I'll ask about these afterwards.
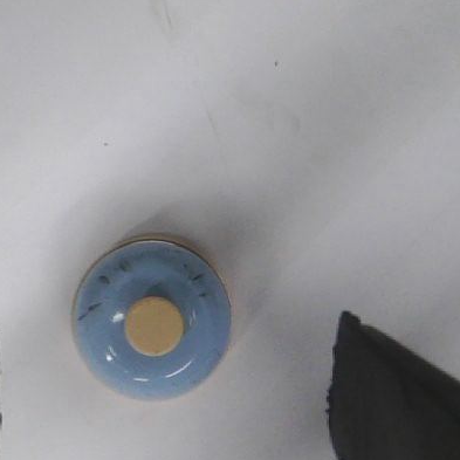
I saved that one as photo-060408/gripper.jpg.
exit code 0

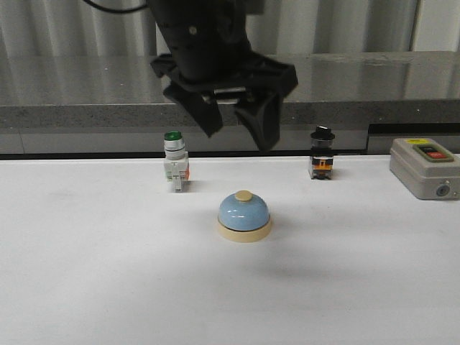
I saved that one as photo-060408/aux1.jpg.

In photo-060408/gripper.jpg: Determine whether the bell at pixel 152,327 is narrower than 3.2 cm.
No.
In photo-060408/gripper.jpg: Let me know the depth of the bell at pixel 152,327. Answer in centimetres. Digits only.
19.1
